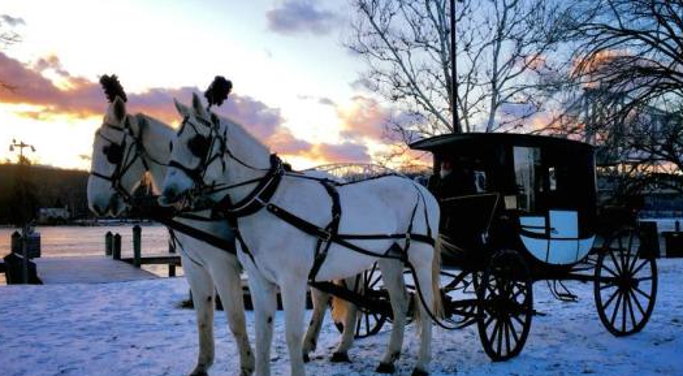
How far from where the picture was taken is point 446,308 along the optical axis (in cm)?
584

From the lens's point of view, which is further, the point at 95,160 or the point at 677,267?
the point at 677,267

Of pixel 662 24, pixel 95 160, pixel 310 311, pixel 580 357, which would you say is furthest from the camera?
pixel 662 24

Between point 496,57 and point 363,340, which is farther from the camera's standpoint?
point 496,57

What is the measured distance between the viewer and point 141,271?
18585 mm

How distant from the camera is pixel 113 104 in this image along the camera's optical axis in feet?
15.4

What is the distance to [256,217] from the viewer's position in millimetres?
4160

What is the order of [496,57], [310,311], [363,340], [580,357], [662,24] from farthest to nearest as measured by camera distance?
[496,57]
[662,24]
[310,311]
[363,340]
[580,357]

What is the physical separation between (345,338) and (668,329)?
446cm

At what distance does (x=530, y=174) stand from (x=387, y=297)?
2313 millimetres

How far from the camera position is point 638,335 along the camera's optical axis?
6.58 metres

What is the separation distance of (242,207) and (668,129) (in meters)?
17.1

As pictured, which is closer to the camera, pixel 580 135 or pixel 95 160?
pixel 95 160

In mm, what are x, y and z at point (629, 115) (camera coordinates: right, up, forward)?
(8944, 2265, 16078)

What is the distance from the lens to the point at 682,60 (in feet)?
48.6

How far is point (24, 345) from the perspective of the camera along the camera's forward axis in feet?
21.8

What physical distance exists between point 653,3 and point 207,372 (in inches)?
610

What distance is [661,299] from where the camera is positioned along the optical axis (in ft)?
30.9

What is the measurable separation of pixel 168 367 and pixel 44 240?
184ft

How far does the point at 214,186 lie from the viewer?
4.12 metres

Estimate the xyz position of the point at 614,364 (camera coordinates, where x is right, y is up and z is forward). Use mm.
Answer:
(2790, -1807, 5259)

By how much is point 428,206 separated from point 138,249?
55.9 feet

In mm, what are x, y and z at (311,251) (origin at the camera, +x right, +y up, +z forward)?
(-242, -518, 4249)
